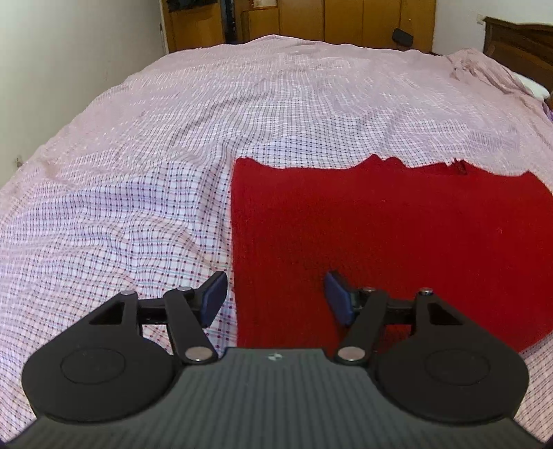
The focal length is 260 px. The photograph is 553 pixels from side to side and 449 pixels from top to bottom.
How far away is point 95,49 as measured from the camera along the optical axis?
4.418ft

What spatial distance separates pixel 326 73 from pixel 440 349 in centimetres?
60.0

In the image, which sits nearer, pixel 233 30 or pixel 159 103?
pixel 159 103

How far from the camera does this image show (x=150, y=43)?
209.3 cm

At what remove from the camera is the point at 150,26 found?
1969 mm

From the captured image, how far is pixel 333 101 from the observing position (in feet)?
1.309

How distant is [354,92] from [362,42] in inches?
90.58

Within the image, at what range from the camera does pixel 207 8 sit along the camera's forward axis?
203.7 cm

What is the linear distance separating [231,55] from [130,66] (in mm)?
2027

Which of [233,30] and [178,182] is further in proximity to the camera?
[233,30]

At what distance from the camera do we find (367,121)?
35.1 centimetres

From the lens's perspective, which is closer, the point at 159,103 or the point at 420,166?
the point at 420,166

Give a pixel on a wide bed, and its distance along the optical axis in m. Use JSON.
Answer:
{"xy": [241, 121], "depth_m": 0.360}

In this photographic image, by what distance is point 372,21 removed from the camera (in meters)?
1.813

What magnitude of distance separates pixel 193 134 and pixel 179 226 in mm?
181

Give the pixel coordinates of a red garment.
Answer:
(397, 241)

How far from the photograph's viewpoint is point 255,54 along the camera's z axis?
0.696 meters

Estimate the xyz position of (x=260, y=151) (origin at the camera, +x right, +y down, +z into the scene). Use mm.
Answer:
(-22, -85, 305)

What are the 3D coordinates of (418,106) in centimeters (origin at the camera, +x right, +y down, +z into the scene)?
(25.4, -21.3, 38.8)
